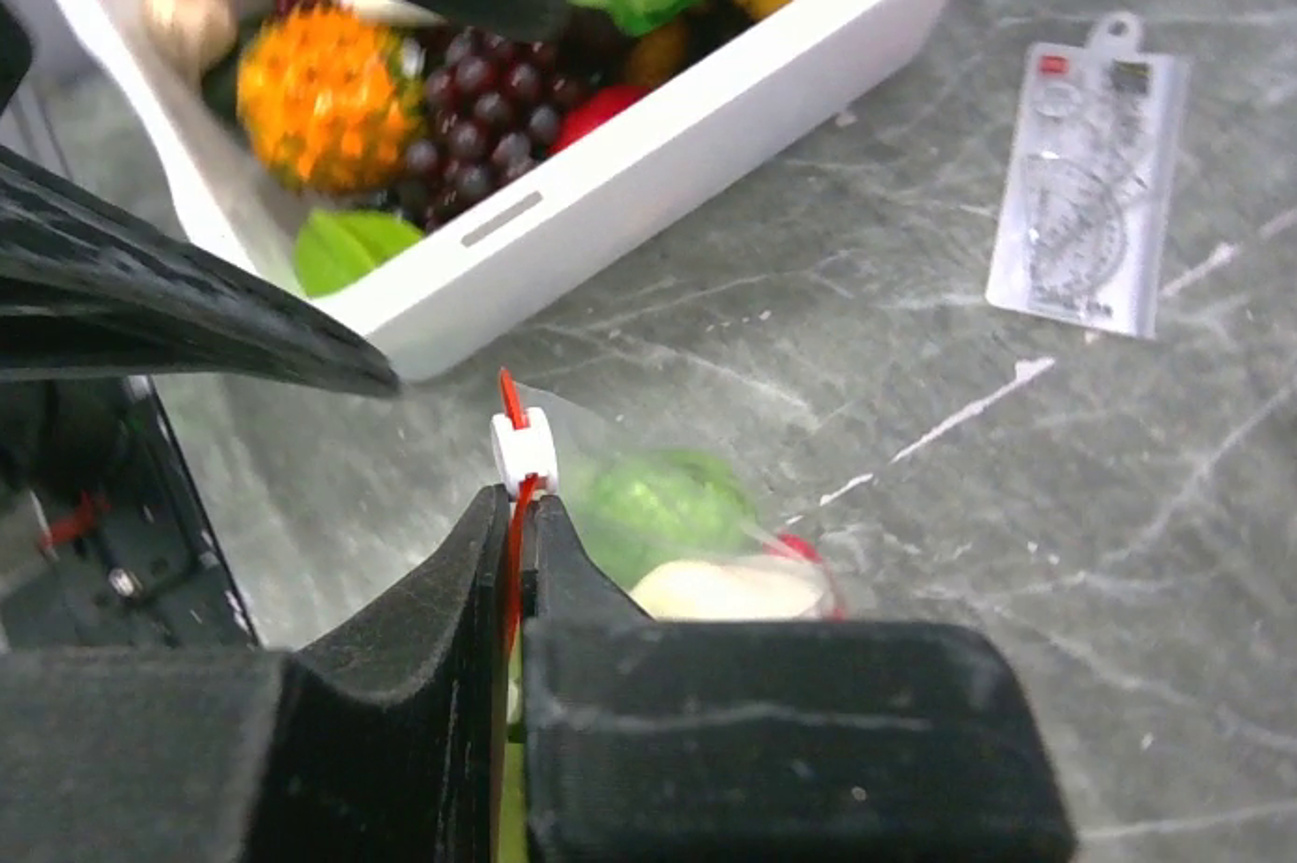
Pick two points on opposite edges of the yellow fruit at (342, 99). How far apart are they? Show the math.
Actual span ≈ 9.5 cm
Opposite edges: (238, 99), (419, 99)
Apparent span = 419 − 238 = 181 px
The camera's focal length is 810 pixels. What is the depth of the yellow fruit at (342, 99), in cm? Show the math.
Depth = focal length × actual span ÷ apparent span = 810 × 9.5 ÷ 181 = 42.5 cm
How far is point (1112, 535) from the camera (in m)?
0.385
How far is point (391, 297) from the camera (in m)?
0.312
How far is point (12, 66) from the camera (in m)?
0.130
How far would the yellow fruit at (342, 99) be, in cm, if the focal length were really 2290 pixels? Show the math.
Depth = focal length × actual span ÷ apparent span = 2290 × 9.5 ÷ 181 = 120.2 cm
